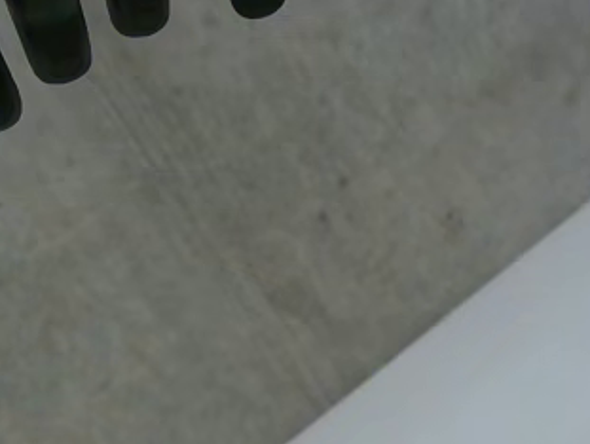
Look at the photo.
**Question:** How much further away from here is pixel (564, 167) than pixel (194, 431)? (Unit: inches) Roughly is fine. Say it as you would aloud.
**Answer:** six inches

**Question:** Find the distance between pixel (503, 437) and the camera. (Unit: inches) Roughly is fine. Say it as you would aloud.
**Answer:** eighteen inches

**Question:** Work out how far pixel (23, 120) is from the camera's viewpoint. (Unit: inches) Roughly is fine. Say it as you would aloud.
**Answer:** twenty-five inches

**Question:** Work out how far pixel (23, 120) is from pixel (429, 401). (Unit: inches) Roughly is fine. Say it as you would aloud.
**Answer:** sixteen inches

**Question:** Identify the one closer to the camera: pixel (467, 2) or pixel (65, 315).
**Answer:** pixel (65, 315)

**Question:** Any idea how far pixel (467, 2) is from pixel (65, 315)? (Unit: inches) Roughly is fine. Say it as you would aloud.
**Answer:** twenty inches

**Question:** Any idea how far pixel (503, 437) is from pixel (194, 431)? (Unit: inches) Roughly is fine. Say it as you would aloud.
**Answer:** twelve inches

**Question:** What distance is pixel (429, 401) from the camera at? (Unit: inches) Roughly is fine. Say it as you would aloud.
**Answer:** twenty-two inches

